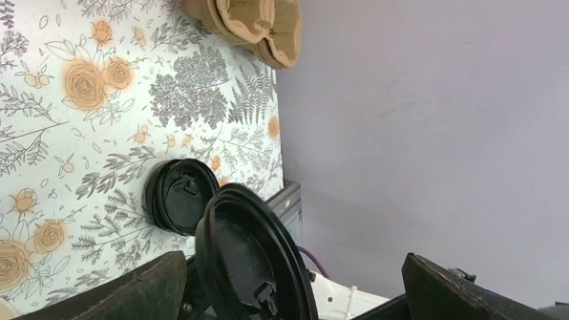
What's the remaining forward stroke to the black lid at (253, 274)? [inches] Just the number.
0.9

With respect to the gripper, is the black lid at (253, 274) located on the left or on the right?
left

